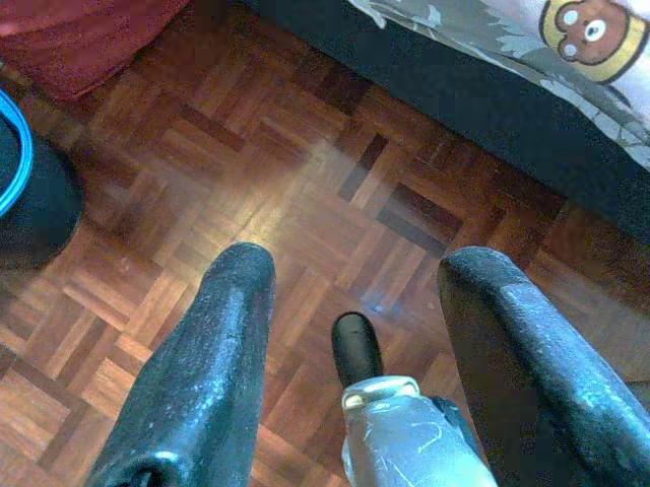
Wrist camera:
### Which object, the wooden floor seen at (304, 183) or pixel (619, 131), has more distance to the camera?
Probably the wooden floor seen at (304, 183).

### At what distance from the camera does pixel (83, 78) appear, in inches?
The camera is 25.9 in from pixel (83, 78).

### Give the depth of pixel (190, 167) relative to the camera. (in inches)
It's 28.2 in away.

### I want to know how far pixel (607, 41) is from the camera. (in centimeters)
Estimated at 30.6 cm.

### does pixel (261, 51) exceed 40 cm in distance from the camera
Yes.

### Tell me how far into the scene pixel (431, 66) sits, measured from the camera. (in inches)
Somewhere near 21.5 in.

